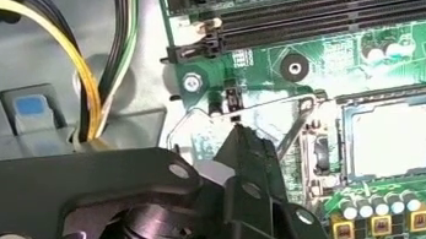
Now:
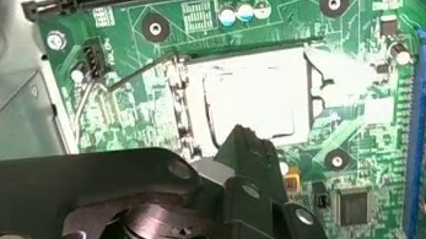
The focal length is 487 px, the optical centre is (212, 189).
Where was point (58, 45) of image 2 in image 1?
[194, 87]
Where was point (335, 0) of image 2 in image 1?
out of view
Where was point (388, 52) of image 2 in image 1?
out of view
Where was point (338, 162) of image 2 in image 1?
out of view
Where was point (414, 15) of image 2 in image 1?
out of view
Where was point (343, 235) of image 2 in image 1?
out of view
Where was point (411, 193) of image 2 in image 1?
out of view
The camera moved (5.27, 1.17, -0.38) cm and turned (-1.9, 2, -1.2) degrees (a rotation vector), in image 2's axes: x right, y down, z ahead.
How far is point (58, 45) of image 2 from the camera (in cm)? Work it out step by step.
Same point in image 1: (194, 87)
Lens distortion: small
Corrected for the turn = (194, 87) rotated by (1.9, -2, 1.2) degrees = (179, 69)
Shift in x = 179 − 58 = 121 px
Pixels from centre = 179 − 212 = -33 px
Depth = (focal length × move right − pixels from centre × move ahead) / shift = (487 × 5.27 − (-33) × (-0.38)) / 121 = (2566.49 − 12.54) / 121 = 2553.95 / 121 = 21.1 cm
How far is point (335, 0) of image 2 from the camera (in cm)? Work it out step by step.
Same point in image 1: out of view, so can't triangulate
Depth by eye ≈ 20.0 cm
